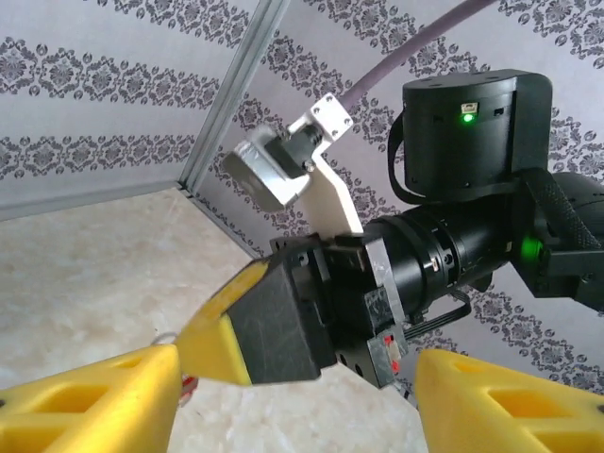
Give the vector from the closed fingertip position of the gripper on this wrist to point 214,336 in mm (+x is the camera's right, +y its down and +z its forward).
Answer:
(-37, 13, 71)

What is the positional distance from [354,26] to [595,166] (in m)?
0.44

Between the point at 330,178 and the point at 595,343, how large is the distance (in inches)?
25.79

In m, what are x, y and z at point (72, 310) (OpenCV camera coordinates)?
(-0.285, 0.103, 0.469)

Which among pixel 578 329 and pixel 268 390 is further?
pixel 578 329

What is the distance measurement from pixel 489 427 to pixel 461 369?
20 mm

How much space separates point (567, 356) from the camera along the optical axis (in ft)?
2.02

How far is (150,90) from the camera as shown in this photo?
63.1 centimetres

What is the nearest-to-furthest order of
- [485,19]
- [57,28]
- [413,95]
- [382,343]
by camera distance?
[382,343]
[413,95]
[57,28]
[485,19]

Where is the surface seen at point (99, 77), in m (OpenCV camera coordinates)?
(-0.289, -0.224, 0.541)

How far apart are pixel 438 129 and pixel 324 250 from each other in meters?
0.09

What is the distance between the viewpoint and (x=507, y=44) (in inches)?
21.87

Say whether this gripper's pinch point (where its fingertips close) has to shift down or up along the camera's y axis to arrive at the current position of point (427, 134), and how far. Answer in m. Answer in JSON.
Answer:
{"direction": "up", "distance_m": 0.084}

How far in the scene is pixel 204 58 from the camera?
678 millimetres

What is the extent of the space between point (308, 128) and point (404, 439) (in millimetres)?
587

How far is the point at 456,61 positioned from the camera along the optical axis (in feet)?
1.94

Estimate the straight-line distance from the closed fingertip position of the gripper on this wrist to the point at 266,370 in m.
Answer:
0.08

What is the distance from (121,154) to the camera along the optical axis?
677 millimetres

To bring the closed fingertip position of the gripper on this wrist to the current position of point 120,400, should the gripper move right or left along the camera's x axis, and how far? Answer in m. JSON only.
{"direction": "left", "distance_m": 0.032}

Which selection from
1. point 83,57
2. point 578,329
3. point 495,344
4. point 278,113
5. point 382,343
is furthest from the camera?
point 278,113

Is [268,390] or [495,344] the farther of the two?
[495,344]

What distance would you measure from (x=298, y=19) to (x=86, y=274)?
0.57m

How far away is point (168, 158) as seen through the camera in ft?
2.60

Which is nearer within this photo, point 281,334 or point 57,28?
point 281,334

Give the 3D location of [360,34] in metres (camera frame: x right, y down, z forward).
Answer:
(0.113, -0.343, 0.648)

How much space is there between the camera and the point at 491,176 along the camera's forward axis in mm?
194

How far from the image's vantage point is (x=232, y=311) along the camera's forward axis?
16.4cm
